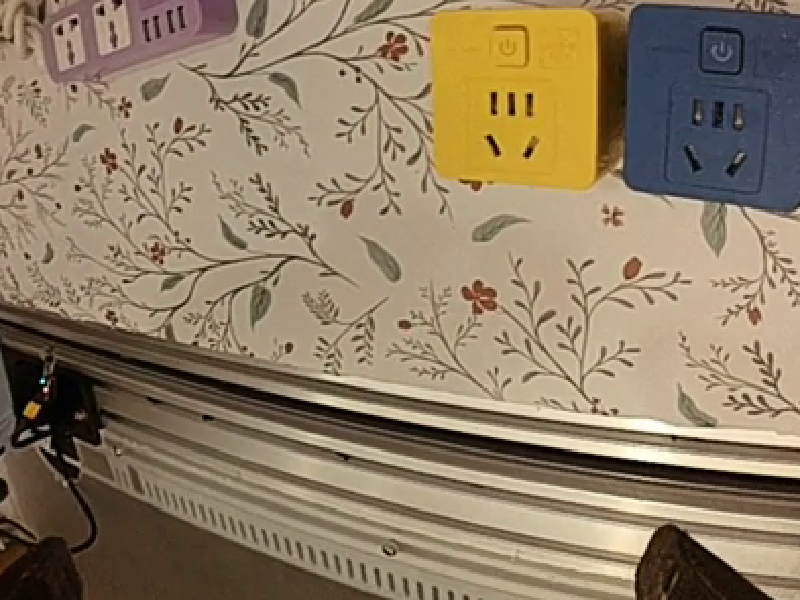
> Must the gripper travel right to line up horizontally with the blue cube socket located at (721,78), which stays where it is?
yes
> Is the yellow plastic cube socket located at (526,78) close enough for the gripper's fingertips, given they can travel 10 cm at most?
no
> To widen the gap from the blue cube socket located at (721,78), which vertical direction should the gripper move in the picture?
down
